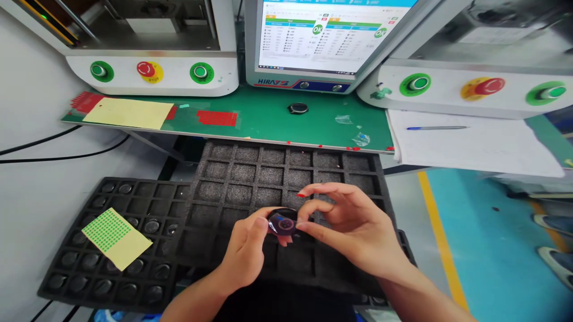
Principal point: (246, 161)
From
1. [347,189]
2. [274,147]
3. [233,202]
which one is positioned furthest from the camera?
[274,147]

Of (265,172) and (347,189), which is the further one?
(265,172)

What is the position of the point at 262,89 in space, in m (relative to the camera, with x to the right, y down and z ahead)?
(0.046, -0.273, 0.409)

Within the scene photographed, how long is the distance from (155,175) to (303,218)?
36.11 inches

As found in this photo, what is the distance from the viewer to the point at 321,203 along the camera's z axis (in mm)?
178

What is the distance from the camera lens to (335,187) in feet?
0.489

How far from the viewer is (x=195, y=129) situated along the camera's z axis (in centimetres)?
35.4

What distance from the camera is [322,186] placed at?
15.2cm

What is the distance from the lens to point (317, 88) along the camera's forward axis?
1.190 ft

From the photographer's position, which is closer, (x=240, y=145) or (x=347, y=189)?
(x=347, y=189)

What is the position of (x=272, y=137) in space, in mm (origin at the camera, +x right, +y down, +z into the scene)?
(60, -75, 337)

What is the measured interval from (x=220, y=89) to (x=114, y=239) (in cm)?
64.8

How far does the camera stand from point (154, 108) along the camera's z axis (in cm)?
37.6

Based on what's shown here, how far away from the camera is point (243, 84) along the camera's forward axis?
0.422 m

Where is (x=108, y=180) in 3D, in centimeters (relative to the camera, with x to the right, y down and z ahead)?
(-49.9, 8.9, 51.9)

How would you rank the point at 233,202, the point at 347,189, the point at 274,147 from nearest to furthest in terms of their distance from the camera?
the point at 347,189
the point at 233,202
the point at 274,147

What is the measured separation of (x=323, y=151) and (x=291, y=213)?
0.845ft

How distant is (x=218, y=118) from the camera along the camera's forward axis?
364mm

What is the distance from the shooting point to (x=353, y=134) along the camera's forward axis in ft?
1.094

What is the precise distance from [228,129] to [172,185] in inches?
13.20

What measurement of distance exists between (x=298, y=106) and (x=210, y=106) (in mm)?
225

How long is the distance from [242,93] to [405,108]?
41.8 centimetres

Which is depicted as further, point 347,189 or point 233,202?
point 233,202
